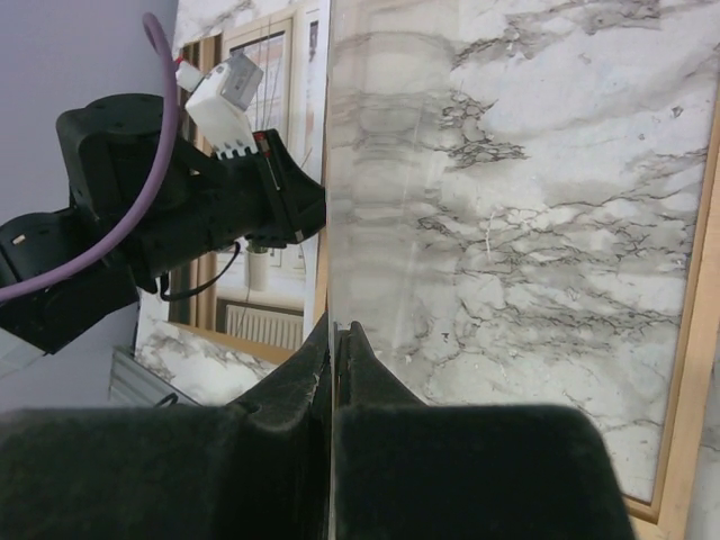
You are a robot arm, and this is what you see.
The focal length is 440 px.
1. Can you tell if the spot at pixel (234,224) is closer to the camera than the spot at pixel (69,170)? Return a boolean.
False
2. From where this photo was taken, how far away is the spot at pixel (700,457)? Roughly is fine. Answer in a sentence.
The spot at pixel (700,457) appears at a camera distance of 298 millimeters.
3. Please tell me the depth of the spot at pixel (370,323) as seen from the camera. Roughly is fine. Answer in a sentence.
The spot at pixel (370,323) has a depth from the camera of 450 millimeters.
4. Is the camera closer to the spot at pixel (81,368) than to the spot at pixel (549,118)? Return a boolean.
False
